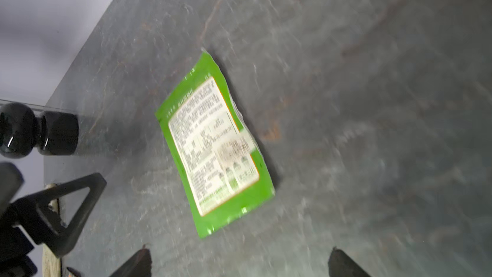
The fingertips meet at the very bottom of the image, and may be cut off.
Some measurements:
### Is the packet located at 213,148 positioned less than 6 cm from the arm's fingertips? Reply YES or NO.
NO.

